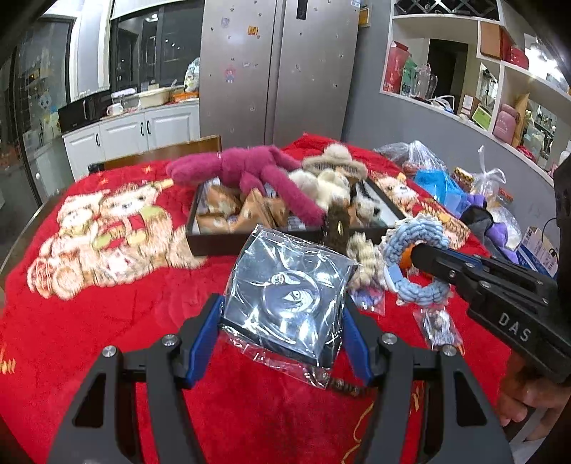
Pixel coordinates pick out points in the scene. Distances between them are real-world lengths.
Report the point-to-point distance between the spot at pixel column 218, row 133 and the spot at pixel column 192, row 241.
roughly 112 cm
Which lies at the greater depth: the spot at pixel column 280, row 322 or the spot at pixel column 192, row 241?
The spot at pixel column 192, row 241, it's more distant.
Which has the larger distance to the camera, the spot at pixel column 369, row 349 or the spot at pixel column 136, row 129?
Looks like the spot at pixel column 136, row 129.
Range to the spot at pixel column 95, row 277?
Looks like 21 cm.
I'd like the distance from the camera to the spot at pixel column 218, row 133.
Around 114 cm.
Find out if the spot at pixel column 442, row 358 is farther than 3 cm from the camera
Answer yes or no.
Yes.
